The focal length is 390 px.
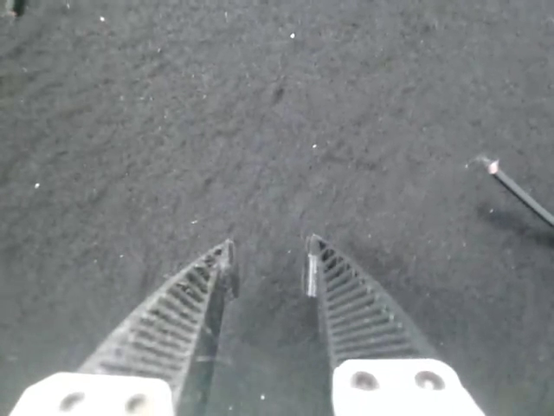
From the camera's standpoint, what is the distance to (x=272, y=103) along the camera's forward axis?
153 mm

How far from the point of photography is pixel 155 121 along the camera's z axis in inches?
5.94

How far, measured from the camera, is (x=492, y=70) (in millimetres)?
157

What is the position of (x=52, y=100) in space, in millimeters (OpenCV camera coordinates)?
(-84, -39, 151)

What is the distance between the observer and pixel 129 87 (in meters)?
0.15

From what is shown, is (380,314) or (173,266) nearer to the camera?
(380,314)

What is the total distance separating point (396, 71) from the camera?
156 mm

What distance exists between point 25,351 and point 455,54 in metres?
0.20

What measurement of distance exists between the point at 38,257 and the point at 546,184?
0.19 metres

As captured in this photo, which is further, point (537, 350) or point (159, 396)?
point (537, 350)

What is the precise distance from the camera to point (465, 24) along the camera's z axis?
15.9 centimetres

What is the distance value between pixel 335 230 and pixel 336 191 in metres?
0.01

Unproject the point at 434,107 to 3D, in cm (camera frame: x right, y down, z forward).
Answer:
(6.3, -3.7, 15.4)

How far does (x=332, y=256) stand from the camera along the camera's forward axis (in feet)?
0.40

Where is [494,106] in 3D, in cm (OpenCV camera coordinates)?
(8.7, -3.8, 15.5)

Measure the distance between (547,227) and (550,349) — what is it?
4.5cm

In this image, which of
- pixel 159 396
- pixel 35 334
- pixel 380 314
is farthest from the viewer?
pixel 35 334

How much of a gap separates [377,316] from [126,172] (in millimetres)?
103

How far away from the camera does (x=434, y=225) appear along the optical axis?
0.484 feet

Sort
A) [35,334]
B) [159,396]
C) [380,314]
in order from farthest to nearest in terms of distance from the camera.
[35,334]
[380,314]
[159,396]

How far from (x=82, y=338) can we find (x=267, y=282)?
6.8 centimetres

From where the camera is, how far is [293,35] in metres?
0.16

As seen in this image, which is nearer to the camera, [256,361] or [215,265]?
[215,265]
